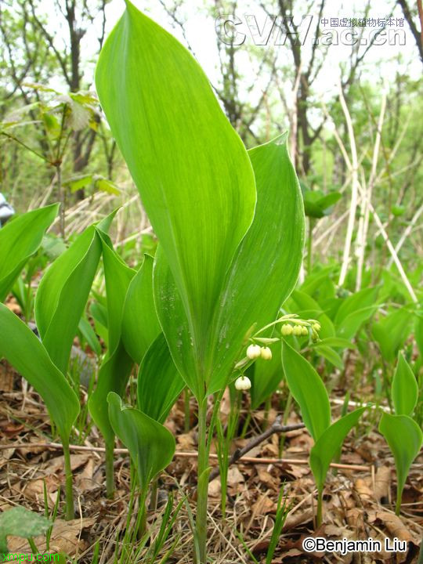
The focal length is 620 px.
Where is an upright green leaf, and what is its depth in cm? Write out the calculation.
Position in the image: (243, 279)
Edges: (189, 385), (283, 135)
Span in the image = √((283 - 189)² + (385 - 135)²) = 267 px
Real span ≈ 13.4 cm
Depth = focal length × real span / span in the image = 620 × 13.4 / 267 = 31.1 cm
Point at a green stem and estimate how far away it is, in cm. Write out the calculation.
Position in the image: (68, 483)
Edges: (66, 441), (70, 519)
Span in the image = √((70 - 66)² + (519 - 441)²) = 78 px
Real span ≈ 4.5 cm
Depth = focal length × real span / span in the image = 620 × 4.5 / 78 = 35.8 cm
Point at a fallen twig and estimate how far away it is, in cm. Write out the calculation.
Position in the image: (258, 442)
Edges: (208, 478), (303, 423)
Span in the image = √((303 - 208)² + (478 - 423)²) = 110 px
Real span ≈ 6.8 cm
Depth = focal length × real span / span in the image = 620 × 6.8 / 110 = 38.3 cm
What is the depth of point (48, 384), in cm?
32.8
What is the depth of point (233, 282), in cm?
30.9
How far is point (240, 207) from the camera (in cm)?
27.8
